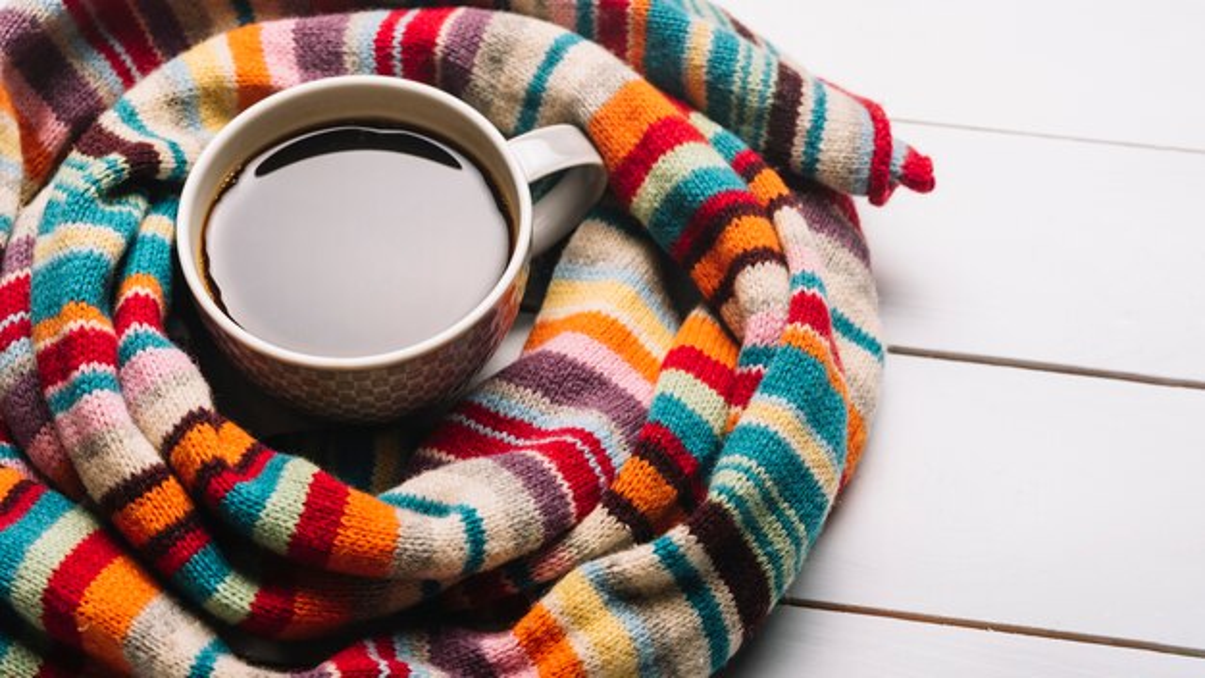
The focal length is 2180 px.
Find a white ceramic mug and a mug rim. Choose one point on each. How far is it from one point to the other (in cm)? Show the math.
White ceramic mug: at (441, 349), depth ≈ 64.3 cm
Mug rim: at (349, 361), depth ≈ 63.6 cm
Difference in the image plane ≈ 2.7 cm
Depth difference = 64.3 - 63.6 = 0.7 cm
Total distance = √(difference in the image plane² + depth difference²) = √(2.7² + 0.7²) = 2.8 cm
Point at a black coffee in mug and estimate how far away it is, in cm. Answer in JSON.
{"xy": [357, 241], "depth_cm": 68.1}
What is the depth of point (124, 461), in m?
0.647
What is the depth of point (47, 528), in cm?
65.3
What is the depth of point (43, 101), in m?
0.721
